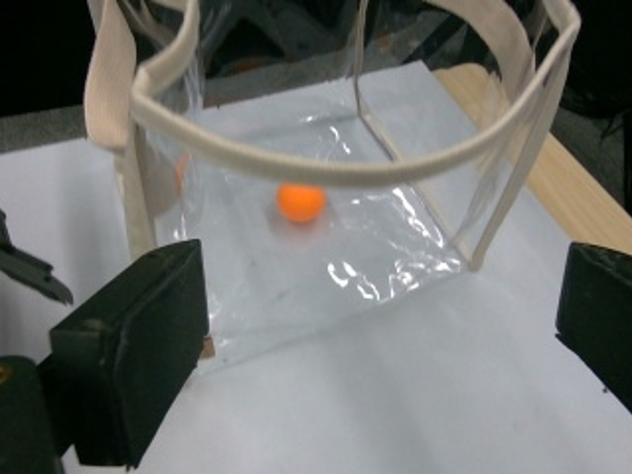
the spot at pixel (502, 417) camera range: 29.0 cm.
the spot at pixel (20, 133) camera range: 130.5 cm.
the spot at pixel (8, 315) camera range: 32.5 cm.
